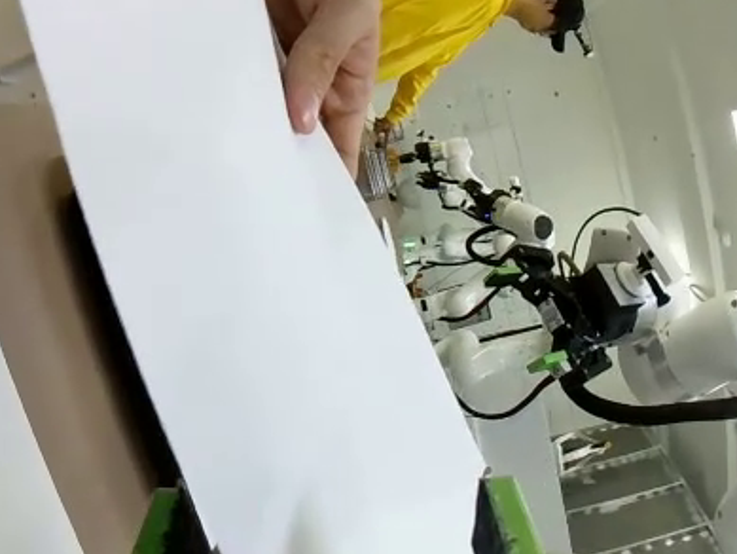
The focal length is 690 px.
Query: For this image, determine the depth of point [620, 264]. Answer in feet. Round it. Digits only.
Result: 2
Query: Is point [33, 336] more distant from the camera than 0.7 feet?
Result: yes
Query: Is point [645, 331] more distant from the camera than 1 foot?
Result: yes
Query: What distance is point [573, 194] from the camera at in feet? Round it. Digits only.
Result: 17
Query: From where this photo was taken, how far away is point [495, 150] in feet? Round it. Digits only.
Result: 18
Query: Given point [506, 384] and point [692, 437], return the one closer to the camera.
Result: point [506, 384]
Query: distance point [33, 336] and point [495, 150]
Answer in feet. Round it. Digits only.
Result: 17
